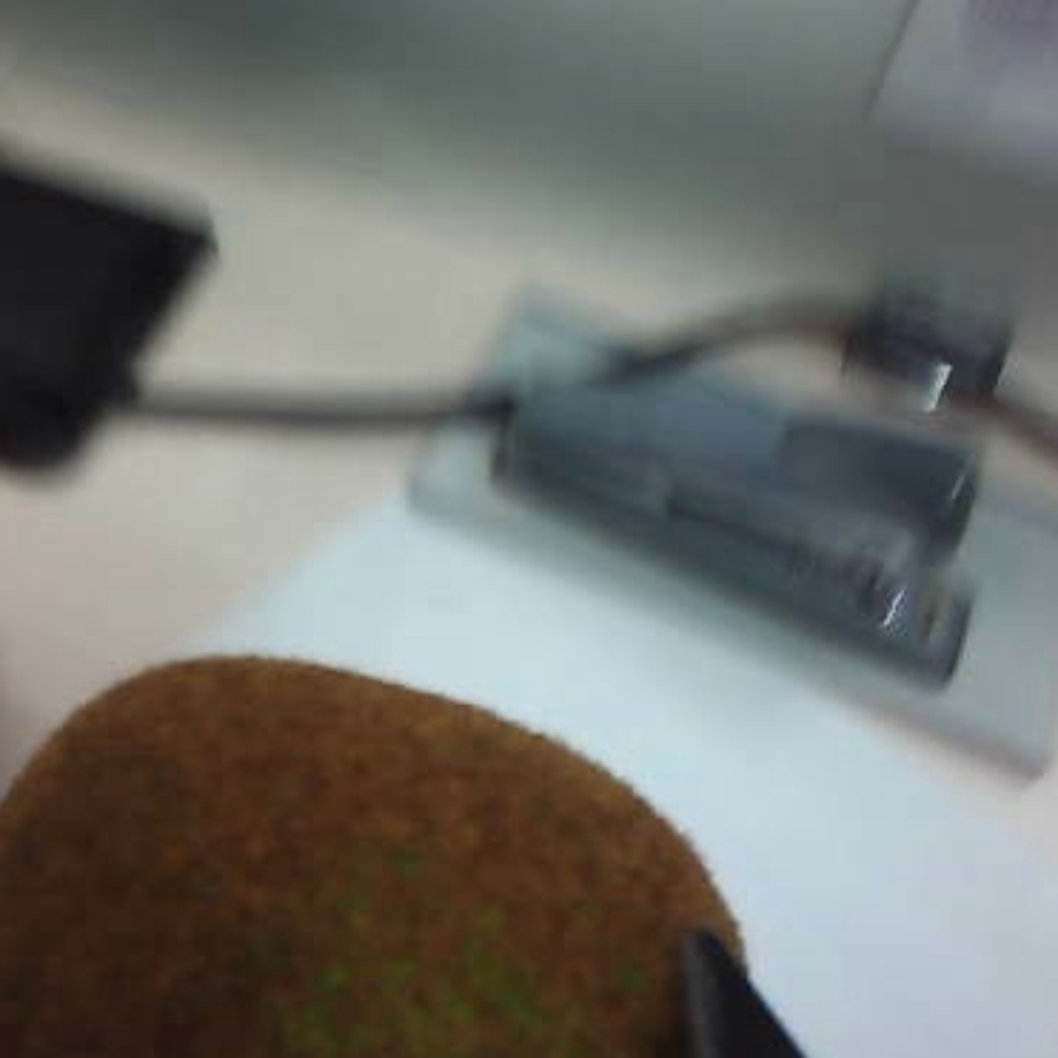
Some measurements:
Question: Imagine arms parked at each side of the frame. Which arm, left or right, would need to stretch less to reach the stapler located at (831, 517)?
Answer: Right.

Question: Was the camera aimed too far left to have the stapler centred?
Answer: Yes.

